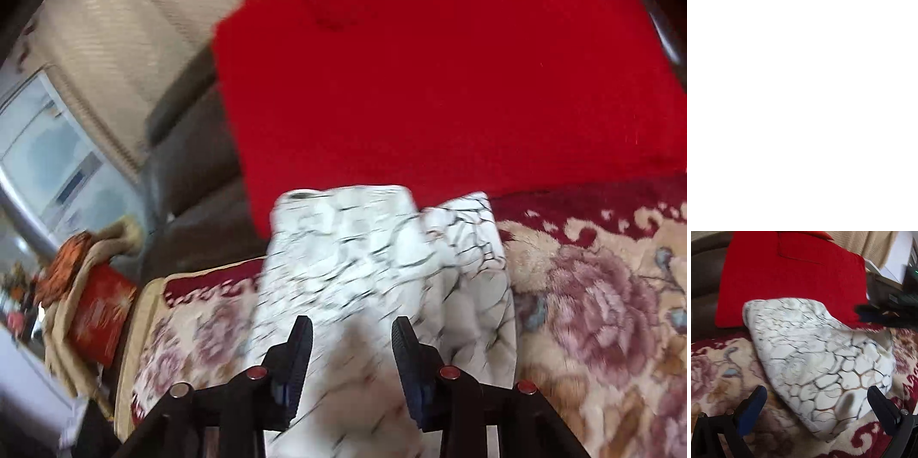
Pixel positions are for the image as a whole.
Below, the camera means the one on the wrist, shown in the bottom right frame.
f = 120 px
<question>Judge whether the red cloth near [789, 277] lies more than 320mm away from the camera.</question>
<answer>Yep.</answer>
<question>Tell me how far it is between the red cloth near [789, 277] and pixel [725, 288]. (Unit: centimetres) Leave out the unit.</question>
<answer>29.6</answer>
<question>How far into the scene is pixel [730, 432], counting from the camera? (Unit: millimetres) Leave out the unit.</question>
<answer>43</answer>
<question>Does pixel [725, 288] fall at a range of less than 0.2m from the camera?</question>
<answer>Nope.</answer>
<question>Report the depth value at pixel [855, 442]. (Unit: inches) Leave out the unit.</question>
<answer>4.3</answer>
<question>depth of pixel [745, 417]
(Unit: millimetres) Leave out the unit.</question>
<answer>63</answer>
